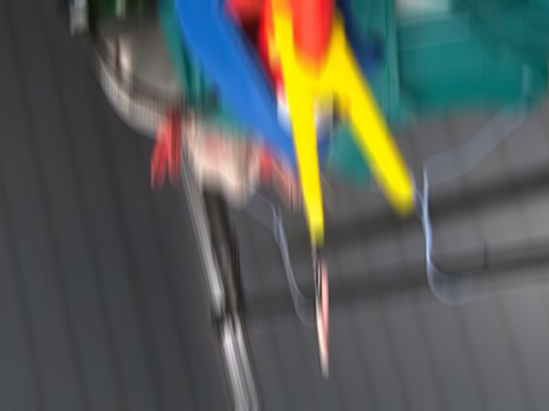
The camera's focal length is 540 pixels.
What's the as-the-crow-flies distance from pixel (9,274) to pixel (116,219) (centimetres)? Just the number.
18.1

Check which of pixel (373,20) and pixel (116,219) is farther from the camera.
pixel (116,219)

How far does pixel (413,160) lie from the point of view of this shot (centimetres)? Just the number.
72.6

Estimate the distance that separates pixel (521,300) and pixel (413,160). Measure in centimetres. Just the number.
21.0

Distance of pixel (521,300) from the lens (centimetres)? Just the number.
65.8

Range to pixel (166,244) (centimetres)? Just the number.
93.7

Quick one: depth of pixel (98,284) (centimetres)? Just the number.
83.4

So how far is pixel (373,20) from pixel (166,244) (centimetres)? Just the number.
58.5

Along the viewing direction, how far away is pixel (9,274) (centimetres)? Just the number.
74.0

